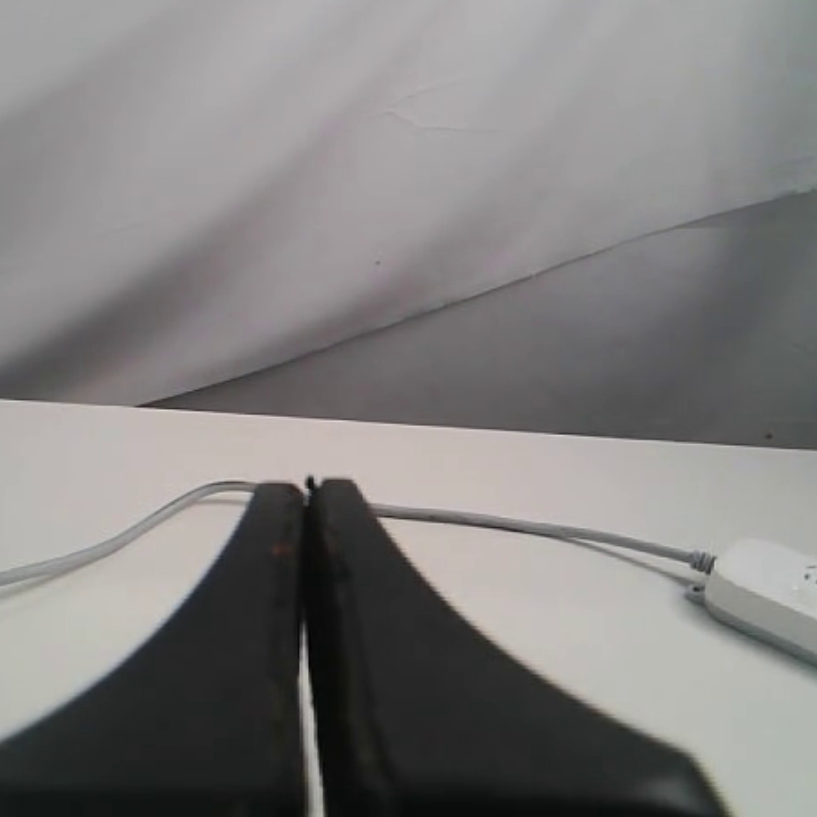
(1) sideways offset the power strip near x=790, y=599 vs gripper
Measure in meters.
Solution: 0.254 metres right
(2) How far to go forward till I'm level with the power strip near x=790, y=599 (meters)?
Solution: 0.288 metres
(3) Looking at this wrist-camera photo, should the end effector go up or down to be pointed right at the power strip near x=790, y=599?
Solution: Down
